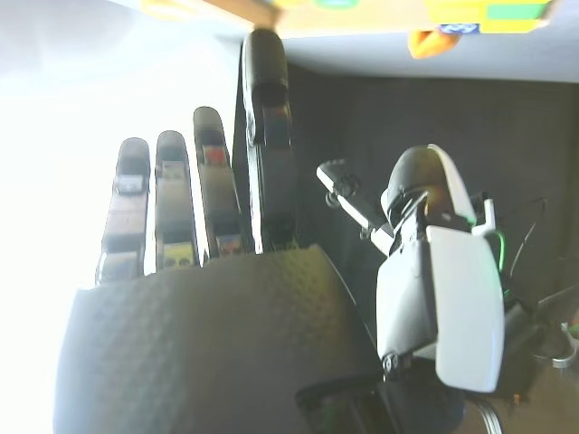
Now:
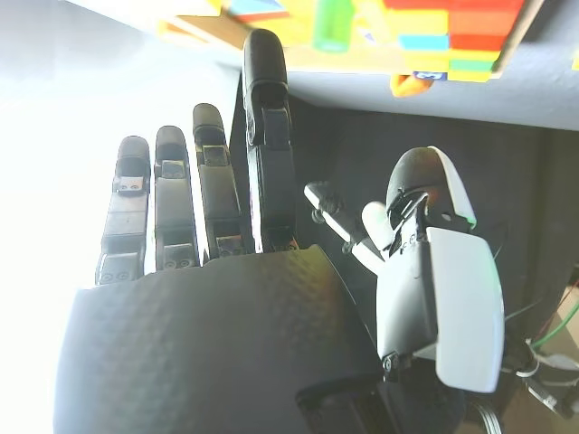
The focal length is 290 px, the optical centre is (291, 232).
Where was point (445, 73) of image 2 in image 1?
[477, 25]
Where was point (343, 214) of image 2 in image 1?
[360, 197]
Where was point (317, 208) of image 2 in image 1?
[331, 191]
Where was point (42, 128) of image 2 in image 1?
[37, 124]
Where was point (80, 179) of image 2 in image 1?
[83, 173]
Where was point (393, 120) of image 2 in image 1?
[412, 85]
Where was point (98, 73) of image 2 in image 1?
[88, 59]
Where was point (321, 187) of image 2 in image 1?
[335, 167]
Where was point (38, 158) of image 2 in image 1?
[37, 155]
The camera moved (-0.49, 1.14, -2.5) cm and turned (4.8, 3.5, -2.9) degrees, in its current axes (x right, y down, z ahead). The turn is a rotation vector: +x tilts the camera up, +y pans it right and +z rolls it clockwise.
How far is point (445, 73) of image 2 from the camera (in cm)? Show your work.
Same point in image 1: (477, 25)
Lens distortion: too large to triangulate
Depth ≈ 22.3 cm
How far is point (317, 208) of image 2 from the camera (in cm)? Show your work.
Same point in image 1: (331, 191)
Lens distortion: small
With the camera's turn undone = (331, 191) rotated by (-4.8, -3.5, 2.9) degrees = (314, 217)
Disparity in y = 217 - 208 = 9 px, too small to triangulate
Depth ≈ 39.6 cm
